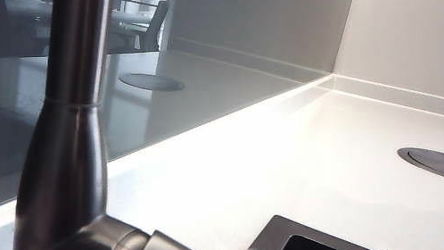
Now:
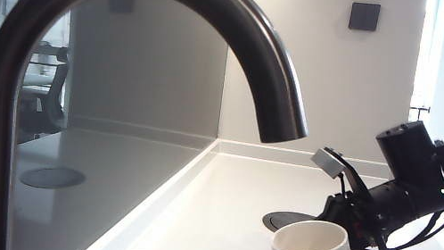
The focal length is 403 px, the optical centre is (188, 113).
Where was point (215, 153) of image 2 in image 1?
[327, 89]
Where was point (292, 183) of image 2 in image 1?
[429, 127]
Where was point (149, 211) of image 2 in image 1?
[259, 118]
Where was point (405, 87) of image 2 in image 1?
out of view
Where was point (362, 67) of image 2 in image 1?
out of view
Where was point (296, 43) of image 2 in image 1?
out of view
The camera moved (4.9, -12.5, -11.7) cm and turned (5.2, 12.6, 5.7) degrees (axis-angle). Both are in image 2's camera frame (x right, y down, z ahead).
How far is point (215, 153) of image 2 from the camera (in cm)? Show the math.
Same point in image 1: (327, 89)
Lens distortion: small
Without the rotation = (327, 89) rotated by (-5.2, -12.6, -5.7) degrees = (232, 117)
Disparity in y = 117 − 153 = -36 px
Pixels from centre = 117 − 113 = 4 px
Depth = (focal length × move down − pixels from centre × move ahead) / disparity = (403 × (-12.5) − 4 × (-11.7)) / (-36) = (-5037.5 − (-46.8)) / (-36) = -4990.7 / (-36) = 138.6 cm
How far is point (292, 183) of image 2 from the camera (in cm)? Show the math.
Same point in image 1: (429, 127)
Lens distortion: small
Without the rotation = (429, 127) rotated by (-5.2, -12.6, -5.7) degrees = (324, 143)
Disparity in y = 143 − 183 = -40 px
Pixels from centre = 143 − 113 = 30 px
Depth = (focal length × move down − pixels from centre × move ahead) / disparity = (403 × (-12.5) − 30 × (-11.7)) / (-40) = (-5037.5 − (-351)) / (-40) = -4686.5 / (-40) = 117.2 cm
